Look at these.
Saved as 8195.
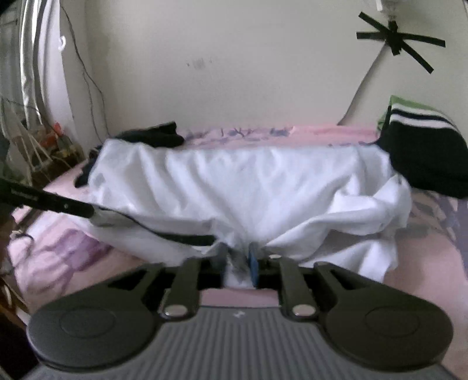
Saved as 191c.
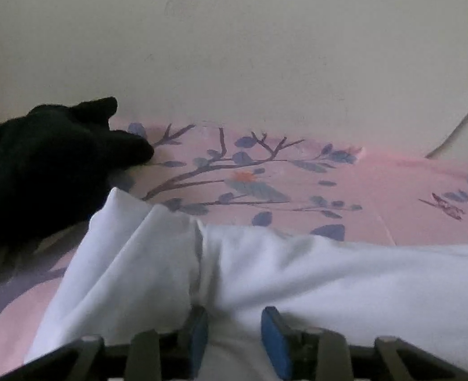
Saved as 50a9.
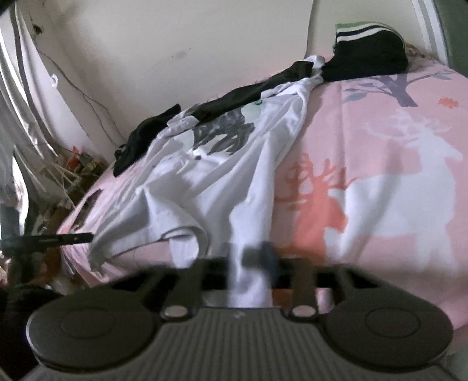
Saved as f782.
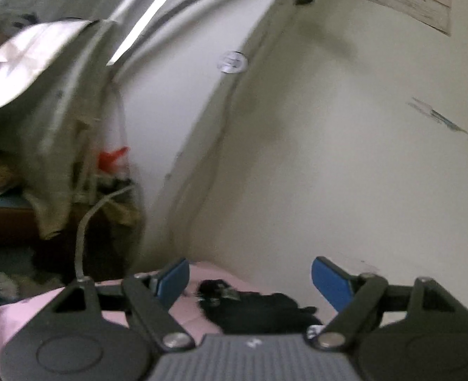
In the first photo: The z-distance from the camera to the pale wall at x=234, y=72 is 56.9 cm.
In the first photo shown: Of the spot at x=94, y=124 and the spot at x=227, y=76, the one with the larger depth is the spot at x=94, y=124.
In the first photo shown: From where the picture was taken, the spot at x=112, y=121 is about 89.2 cm away.
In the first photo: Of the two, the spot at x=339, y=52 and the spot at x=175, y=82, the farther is the spot at x=175, y=82.
